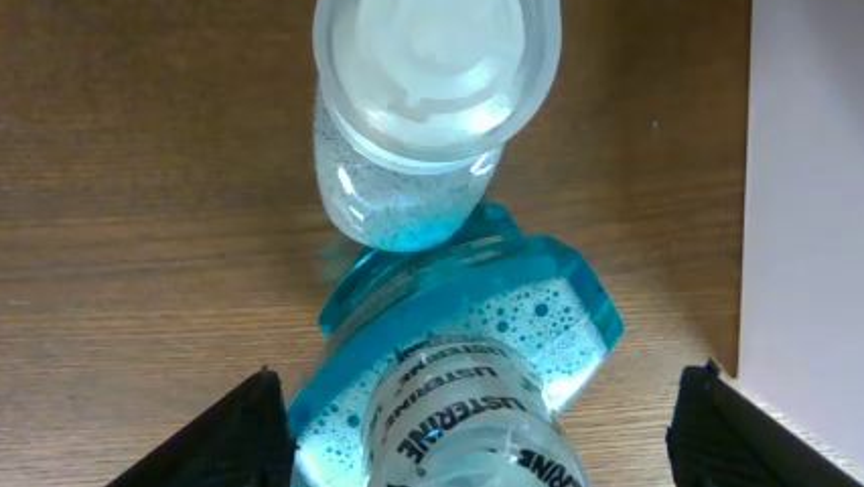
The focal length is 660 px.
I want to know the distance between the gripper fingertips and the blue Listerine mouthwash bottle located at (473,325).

2.9 centimetres

